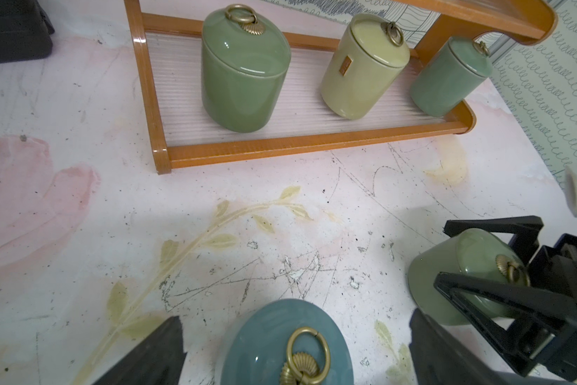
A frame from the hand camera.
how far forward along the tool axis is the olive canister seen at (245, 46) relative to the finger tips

15.3 cm

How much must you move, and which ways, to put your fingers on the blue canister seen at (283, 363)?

0.8 cm left, 3.4 cm down, 0.7 cm forward

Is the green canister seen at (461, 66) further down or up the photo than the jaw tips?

up

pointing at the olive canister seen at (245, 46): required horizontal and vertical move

4.1 cm left, 10.3 cm up

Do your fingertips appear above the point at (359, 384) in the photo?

yes

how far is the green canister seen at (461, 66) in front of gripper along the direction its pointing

31.1 cm

